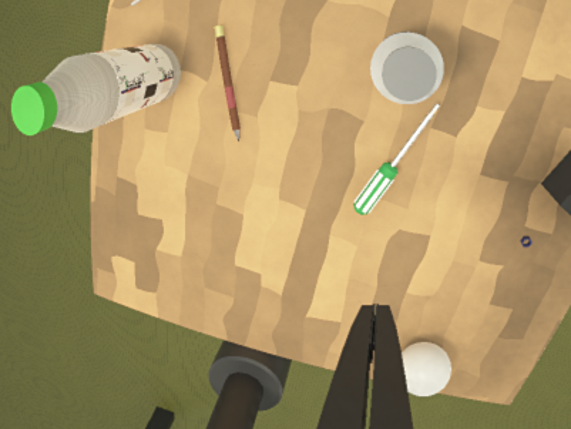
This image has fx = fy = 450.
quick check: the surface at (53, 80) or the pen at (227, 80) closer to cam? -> surface at (53, 80)
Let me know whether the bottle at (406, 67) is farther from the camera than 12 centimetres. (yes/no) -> Yes.
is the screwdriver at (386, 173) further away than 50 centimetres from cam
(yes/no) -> No.
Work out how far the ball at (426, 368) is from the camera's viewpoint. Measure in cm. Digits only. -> 39.9
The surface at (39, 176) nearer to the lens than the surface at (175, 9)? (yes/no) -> No.
